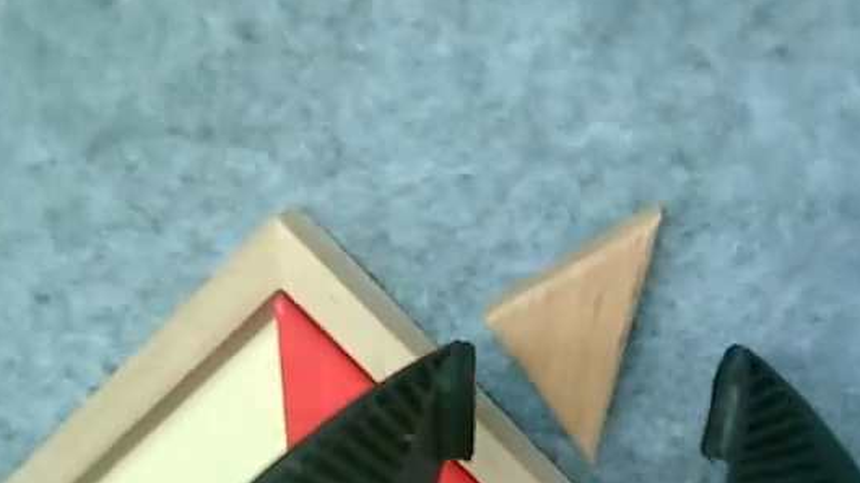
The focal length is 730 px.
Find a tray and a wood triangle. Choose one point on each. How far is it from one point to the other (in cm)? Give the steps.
Tray: at (147, 387), depth ≈ 14.1 cm
Wood triangle: at (582, 314), depth ≈ 12.3 cm
Difference in the image plane ≈ 8.3 cm
Depth difference = 14.1 - 12.3 = 1.8 cm
Straight-line distance = √(difference in the image plane² + depth difference²) = √(8.3² + 1.8²) = 8.5 cm
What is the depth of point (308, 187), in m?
0.133
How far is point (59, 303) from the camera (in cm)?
14.8
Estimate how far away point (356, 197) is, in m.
0.132
